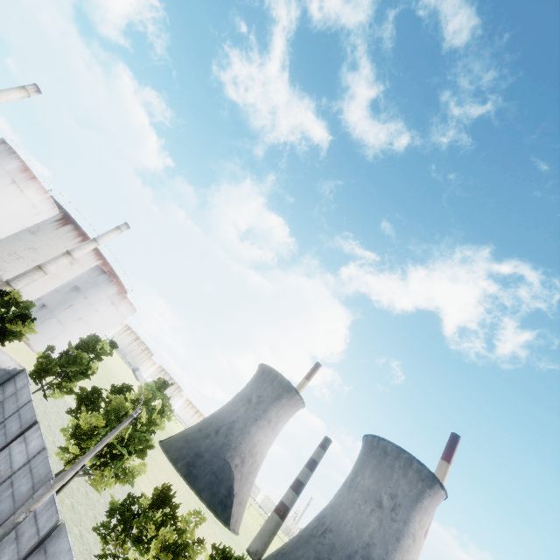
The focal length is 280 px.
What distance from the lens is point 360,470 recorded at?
258 ft

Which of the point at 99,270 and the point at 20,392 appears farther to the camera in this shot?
the point at 99,270

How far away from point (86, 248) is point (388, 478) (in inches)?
3506

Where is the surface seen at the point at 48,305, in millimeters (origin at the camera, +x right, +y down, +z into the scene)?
(-42697, 4762, 51656)

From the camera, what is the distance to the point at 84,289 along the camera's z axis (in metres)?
54.5

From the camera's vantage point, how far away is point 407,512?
68.9 m

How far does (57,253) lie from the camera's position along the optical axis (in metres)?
78.6

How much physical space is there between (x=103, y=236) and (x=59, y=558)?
5199cm

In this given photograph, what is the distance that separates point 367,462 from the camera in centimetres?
7888

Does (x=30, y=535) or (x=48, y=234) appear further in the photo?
(x=48, y=234)

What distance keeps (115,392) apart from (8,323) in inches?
461

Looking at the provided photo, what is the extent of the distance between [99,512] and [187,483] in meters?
63.9

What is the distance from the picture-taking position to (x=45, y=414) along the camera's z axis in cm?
3334

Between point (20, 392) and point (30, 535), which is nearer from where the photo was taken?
point (30, 535)

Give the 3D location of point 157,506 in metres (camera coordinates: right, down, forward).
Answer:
(-7.04, 13.04, 16.14)

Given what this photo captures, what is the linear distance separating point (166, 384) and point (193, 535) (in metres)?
9.36

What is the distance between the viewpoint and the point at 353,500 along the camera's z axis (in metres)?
72.0

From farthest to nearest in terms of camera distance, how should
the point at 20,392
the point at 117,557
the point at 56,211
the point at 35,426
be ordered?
1. the point at 56,211
2. the point at 20,392
3. the point at 35,426
4. the point at 117,557

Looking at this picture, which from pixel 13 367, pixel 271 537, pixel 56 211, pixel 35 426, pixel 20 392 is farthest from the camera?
pixel 271 537

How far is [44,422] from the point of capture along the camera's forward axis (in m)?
31.3

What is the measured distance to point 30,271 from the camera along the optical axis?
47.0m

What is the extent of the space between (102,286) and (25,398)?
3846 cm

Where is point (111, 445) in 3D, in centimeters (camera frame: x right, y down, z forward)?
(-1084, 1067, 1802)
